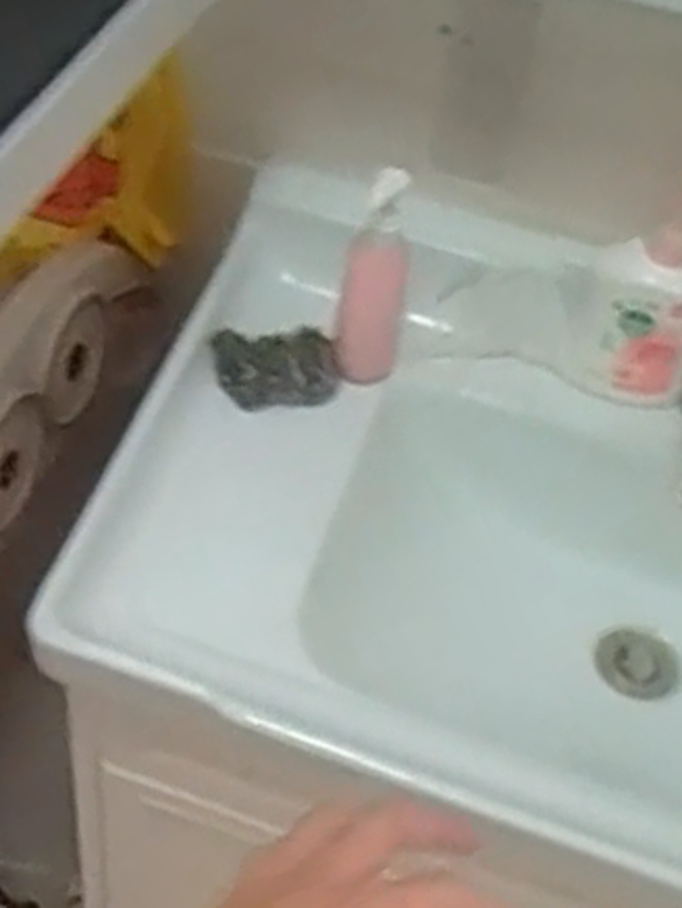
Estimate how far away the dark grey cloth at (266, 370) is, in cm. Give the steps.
Endpoints: (212, 371), (339, 370)
Real size ≈ 9.9 cm
Apparent size = √((339 - 212)² + (371 - 370)²) = 127 px
Focal length ≈ 1290 px
Distance = focal length × real size / apparent size = 1290 × 9.9 / 127 = 100.6 cm
